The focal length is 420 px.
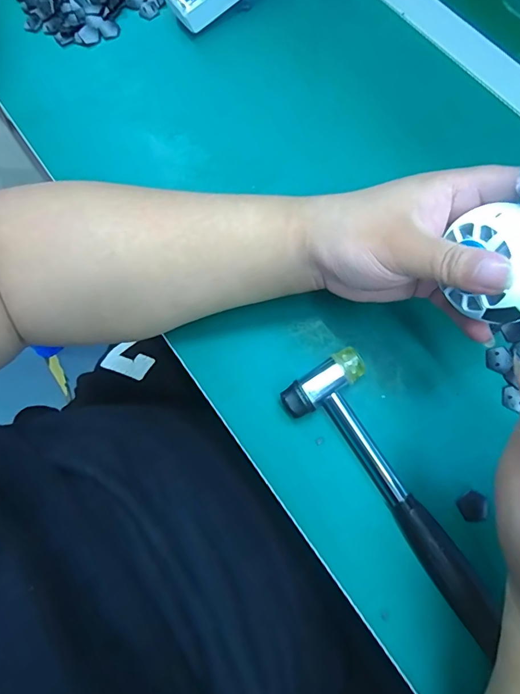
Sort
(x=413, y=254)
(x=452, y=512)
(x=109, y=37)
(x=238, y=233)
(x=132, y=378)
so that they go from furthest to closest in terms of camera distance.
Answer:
(x=132, y=378) → (x=109, y=37) → (x=452, y=512) → (x=238, y=233) → (x=413, y=254)

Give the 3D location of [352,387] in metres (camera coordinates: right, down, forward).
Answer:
(0.068, 0.028, 0.309)

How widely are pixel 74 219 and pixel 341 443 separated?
22.9 cm

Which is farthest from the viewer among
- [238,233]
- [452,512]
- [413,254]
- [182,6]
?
[182,6]

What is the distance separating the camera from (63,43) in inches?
15.42

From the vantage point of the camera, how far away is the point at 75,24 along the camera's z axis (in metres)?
0.385

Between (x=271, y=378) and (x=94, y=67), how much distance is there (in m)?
0.342

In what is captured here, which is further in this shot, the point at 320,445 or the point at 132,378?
the point at 132,378

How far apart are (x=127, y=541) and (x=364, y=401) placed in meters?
0.168

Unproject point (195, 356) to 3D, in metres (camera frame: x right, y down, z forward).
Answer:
(-0.046, 0.004, 0.323)

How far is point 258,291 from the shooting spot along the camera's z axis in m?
0.282

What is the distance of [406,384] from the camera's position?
11.66 inches

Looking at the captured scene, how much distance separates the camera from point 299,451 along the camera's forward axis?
0.995 feet

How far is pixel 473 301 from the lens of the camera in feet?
0.705

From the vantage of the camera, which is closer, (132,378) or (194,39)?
(194,39)

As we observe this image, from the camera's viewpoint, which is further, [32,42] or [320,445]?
[32,42]

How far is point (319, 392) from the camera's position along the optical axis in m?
0.290

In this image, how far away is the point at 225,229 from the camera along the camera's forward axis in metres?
0.256

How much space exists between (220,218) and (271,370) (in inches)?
4.64

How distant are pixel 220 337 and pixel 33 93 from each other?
300mm

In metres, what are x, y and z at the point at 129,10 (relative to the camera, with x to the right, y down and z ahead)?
(-0.129, -0.332, 0.386)

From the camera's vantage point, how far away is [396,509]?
0.274 meters

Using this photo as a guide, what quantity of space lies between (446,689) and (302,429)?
16.1 centimetres
